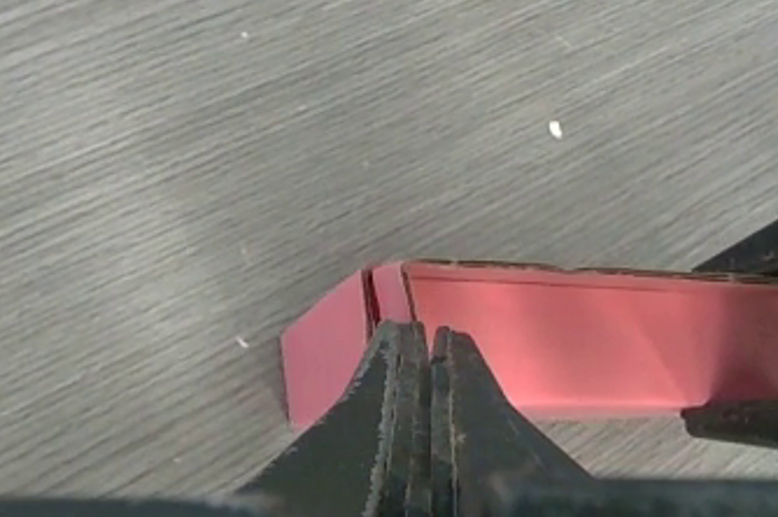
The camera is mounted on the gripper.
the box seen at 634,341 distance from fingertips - 5.1 cm
